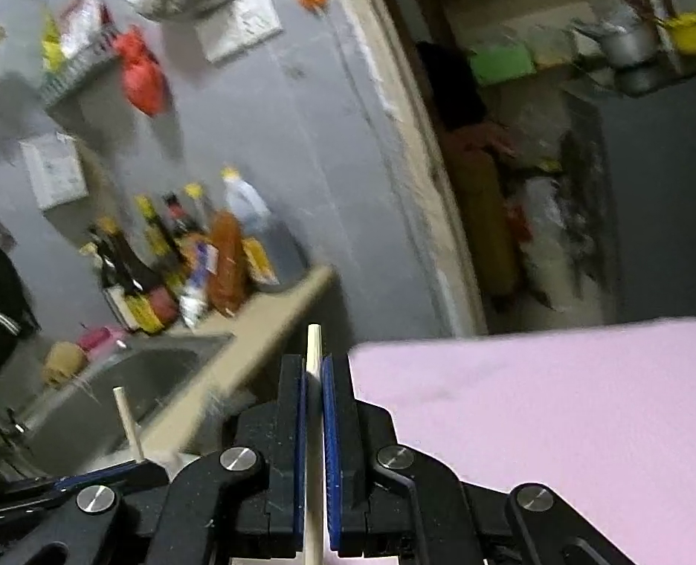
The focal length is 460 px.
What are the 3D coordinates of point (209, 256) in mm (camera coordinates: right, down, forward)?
(-271, -50, 866)

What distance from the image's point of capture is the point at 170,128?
89.7 centimetres

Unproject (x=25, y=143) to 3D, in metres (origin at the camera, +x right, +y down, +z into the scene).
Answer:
(-0.733, -0.310, 0.820)

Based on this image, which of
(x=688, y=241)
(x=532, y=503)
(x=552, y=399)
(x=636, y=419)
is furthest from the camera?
(x=688, y=241)

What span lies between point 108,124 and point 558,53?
5.474ft

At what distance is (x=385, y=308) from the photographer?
0.931 m

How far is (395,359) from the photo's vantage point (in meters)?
0.568

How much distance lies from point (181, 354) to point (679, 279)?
122.6 centimetres

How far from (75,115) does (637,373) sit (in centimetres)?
124.1

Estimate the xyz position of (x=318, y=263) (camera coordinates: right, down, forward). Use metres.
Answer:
(-0.060, -0.039, 0.935)

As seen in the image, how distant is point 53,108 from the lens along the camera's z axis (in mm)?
896

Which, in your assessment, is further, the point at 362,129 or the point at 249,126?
the point at 249,126

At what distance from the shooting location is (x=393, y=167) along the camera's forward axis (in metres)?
0.778

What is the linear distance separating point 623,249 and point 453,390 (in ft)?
2.695

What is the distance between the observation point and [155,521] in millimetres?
66

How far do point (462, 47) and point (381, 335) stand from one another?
1.383m

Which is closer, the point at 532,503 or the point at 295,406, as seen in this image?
the point at 532,503

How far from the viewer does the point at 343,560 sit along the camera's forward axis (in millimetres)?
337

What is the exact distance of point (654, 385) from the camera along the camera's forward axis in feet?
1.207

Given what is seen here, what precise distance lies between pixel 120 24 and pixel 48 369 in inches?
30.34

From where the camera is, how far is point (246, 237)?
844mm

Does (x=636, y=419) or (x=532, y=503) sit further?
(x=636, y=419)

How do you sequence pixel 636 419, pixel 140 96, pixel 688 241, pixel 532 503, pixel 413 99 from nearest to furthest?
pixel 532 503, pixel 636 419, pixel 413 99, pixel 140 96, pixel 688 241
